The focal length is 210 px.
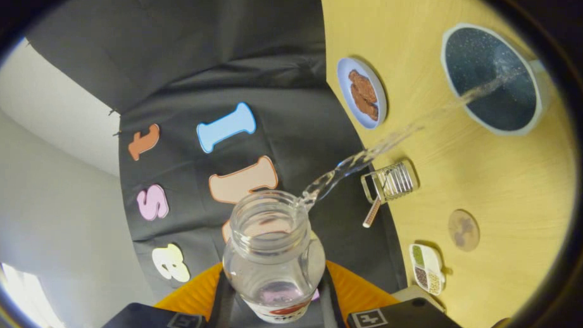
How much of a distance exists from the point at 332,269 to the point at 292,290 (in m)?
0.033

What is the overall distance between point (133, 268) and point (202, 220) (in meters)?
1.884

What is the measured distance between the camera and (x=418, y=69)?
9.09 inches

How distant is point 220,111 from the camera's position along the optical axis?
980 millimetres

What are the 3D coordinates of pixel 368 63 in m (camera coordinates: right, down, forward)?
(0.168, -0.254, 0.383)

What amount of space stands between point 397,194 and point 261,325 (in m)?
0.858

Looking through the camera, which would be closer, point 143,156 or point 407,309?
point 407,309

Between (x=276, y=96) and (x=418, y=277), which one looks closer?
(x=418, y=277)

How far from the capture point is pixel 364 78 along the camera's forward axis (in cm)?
40.3

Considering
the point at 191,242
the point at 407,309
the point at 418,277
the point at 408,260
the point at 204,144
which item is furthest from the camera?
the point at 204,144

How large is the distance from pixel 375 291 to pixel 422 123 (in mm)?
304

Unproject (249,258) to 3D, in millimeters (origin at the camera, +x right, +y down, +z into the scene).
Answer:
(-21, 54, 93)

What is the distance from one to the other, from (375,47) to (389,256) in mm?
751

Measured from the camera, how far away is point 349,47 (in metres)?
0.423

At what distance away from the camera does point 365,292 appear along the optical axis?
0.086 meters

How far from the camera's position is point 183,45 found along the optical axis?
72.9 cm

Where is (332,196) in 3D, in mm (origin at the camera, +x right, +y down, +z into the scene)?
(153, 136, 748)

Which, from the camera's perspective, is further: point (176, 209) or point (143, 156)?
point (143, 156)

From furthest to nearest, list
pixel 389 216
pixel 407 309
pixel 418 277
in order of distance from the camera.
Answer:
pixel 389 216
pixel 418 277
pixel 407 309

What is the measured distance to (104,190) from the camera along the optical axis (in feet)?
6.443

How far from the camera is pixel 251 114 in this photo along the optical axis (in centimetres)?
92.3

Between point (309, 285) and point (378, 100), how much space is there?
391 mm

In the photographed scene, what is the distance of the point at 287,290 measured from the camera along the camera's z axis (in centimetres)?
9.5
